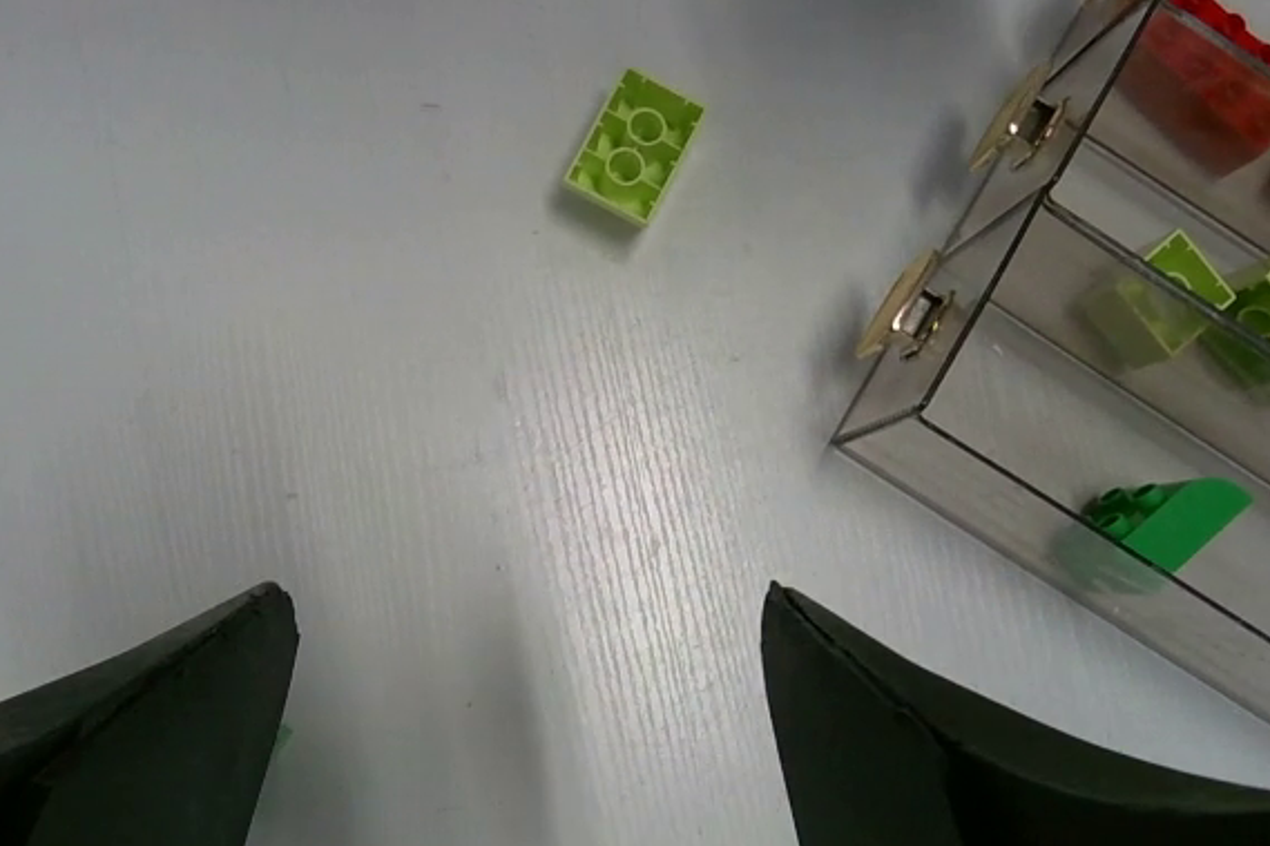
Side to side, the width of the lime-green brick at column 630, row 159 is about 1.3 in.
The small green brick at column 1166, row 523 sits 11.1 in from the camera.
